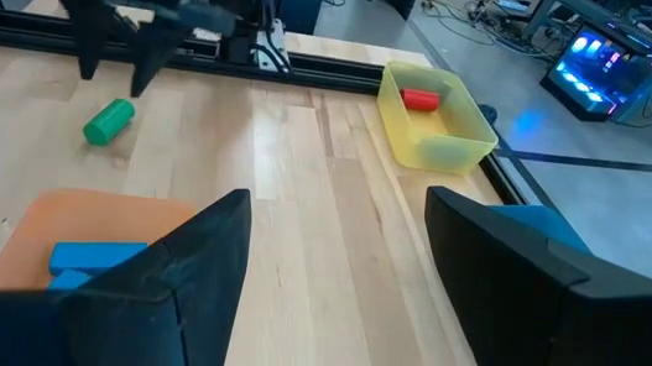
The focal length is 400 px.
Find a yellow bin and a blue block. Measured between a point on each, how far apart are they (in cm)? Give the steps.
Yellow bin: at (442, 139), depth ≈ 51.2 cm
Blue block: at (85, 256), depth ≈ 33.2 cm
Gap across the image ≈ 37.7 cm
Depth gap = 51.2 − 33.2 = 18.0 cm
Distance = √(gap across the image² + depth gap²) = √(37.7² + 18.0²) = 41.8 cm
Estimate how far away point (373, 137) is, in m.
0.585
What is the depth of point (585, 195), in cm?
206.3
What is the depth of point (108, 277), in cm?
6.1
